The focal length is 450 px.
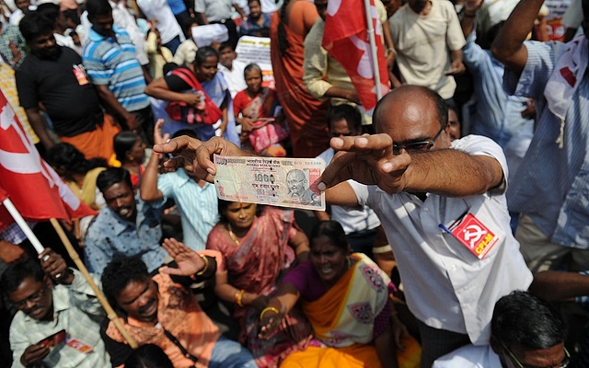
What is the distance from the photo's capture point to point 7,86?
4250 mm

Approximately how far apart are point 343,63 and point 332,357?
1897mm

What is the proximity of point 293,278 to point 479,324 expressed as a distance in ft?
3.43

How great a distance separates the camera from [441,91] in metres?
3.86

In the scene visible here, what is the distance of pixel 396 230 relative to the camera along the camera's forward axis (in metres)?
1.76

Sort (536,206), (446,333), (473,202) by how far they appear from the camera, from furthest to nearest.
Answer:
(536,206)
(446,333)
(473,202)

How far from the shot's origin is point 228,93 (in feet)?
14.4

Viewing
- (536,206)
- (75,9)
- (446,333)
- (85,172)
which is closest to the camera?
(446,333)

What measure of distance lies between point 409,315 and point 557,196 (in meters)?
1.08

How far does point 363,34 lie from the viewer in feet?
9.65

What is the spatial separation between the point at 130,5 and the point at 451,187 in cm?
736

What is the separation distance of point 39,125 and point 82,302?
2.11 m

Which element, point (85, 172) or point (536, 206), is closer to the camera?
point (536, 206)

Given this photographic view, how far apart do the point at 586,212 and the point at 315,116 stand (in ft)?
7.72

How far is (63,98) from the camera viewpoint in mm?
4125

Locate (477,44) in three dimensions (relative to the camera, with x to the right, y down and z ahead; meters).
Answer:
(1.71, -1.31, 4.23)

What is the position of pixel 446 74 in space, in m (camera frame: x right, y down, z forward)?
(1.24, -0.89, 3.67)

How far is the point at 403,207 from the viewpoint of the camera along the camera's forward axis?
1671mm

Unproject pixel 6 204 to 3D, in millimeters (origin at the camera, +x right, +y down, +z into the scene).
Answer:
(-1506, 108, 2361)

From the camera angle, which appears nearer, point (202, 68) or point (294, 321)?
point (294, 321)

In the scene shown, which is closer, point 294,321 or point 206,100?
point 294,321

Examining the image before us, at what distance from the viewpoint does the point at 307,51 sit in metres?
3.49

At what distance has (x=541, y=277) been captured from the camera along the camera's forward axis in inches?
78.3
